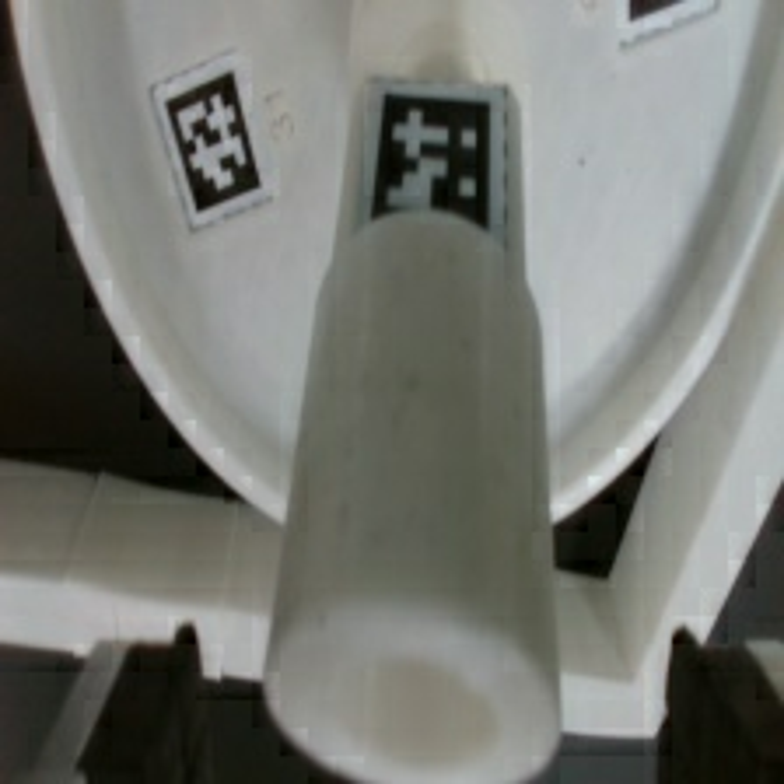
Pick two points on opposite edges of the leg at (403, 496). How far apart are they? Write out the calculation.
Actual size ≈ 3.6 cm
Endpoints: (292, 496), (547, 496)
Size in pixels = 547 - 292 = 255 px
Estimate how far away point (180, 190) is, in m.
0.155
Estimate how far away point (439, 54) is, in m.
0.115
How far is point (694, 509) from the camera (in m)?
0.180
